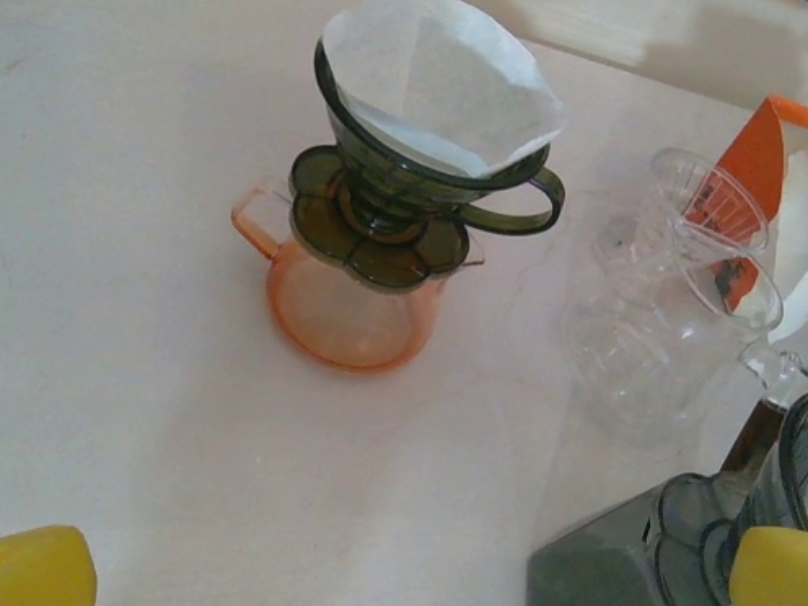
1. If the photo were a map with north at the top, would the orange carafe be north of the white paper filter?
no
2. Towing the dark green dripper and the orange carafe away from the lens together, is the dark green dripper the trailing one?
yes
